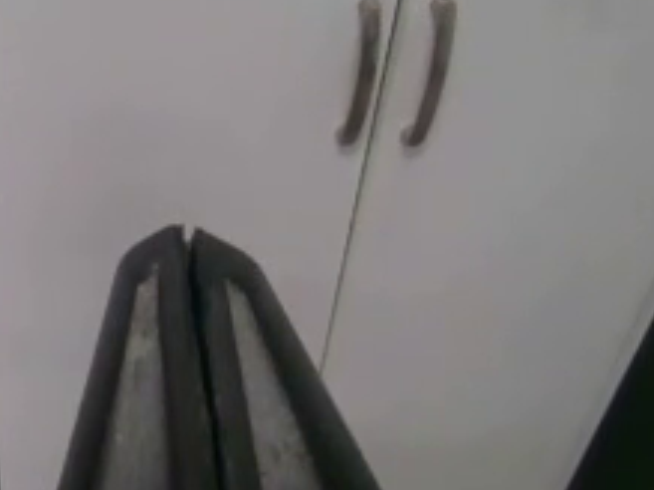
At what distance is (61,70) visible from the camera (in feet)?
1.76

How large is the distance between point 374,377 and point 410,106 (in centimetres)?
24.9

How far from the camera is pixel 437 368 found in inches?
32.07

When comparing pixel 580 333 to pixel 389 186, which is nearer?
pixel 389 186

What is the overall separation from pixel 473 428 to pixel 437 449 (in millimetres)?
36

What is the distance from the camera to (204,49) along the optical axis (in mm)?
564

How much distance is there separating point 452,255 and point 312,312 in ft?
0.35

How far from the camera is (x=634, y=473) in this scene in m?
1.12

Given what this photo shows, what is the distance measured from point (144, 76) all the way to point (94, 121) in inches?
1.57

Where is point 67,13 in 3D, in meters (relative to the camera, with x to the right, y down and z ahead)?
(-0.140, -0.126, 0.520)

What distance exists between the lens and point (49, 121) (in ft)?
1.82

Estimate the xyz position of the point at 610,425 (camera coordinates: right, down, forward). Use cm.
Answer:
(30.3, 20.1, 115.6)

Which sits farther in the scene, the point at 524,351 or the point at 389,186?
the point at 524,351

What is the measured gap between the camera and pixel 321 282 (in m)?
0.71

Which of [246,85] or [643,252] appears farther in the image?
[643,252]

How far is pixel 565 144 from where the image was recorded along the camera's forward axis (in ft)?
2.32

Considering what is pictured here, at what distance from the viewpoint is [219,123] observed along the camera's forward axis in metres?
0.60

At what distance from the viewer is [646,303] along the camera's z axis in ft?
2.73

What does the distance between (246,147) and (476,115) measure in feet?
0.49

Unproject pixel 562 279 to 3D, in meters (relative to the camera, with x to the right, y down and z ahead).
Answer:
(0.171, 0.028, 0.792)

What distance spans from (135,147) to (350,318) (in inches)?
9.21
